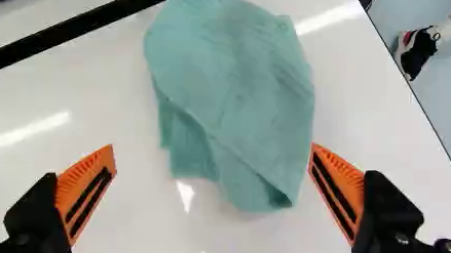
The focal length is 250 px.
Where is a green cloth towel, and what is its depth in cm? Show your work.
Location: (230, 69)
Edges: (159, 108), (309, 80)
Apparent size = √((309 − 159)² + (108 − 80)²) = 153 px
Real size ≈ 17.0 cm
Distance from the camera = focal length × real size ÷ apparent size = 250 × 17.0 ÷ 153 = 27.8 cm
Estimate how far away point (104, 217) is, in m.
0.282
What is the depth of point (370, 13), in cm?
111.4
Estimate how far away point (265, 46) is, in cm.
24.8
